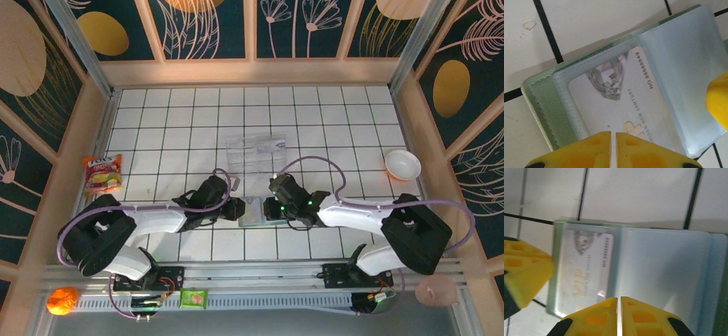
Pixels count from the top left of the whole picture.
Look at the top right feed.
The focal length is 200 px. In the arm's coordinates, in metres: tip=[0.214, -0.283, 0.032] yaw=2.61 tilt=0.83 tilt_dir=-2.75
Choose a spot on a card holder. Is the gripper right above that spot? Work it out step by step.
Card holder: at (545, 98)
Spot straight below the gripper: (589, 135)
Error right in the image ≈ -0.027 m
Error up in the image ≈ 0.020 m
Image right, in the arm's axes = (cos(yaw), sin(yaw)) = (cos(2.61), sin(2.61)) = (-0.862, 0.507)
Image up, in the arm's axes = (-sin(yaw), cos(yaw)) = (-0.507, -0.862)
Move = error right × image right + error up × image up = -0.027 × (-0.862, 0.507) + 0.020 × (-0.507, -0.862) = (0.013, -0.031) m
Goal = tip + move = (0.214, -0.283) + (0.013, -0.031) = (0.227, -0.314) m
Length of the move = √(0.013² + (-0.031)²) = 0.034 m
Lined up (within 0.02 m)? 0.034 ≥ 0.02, so no
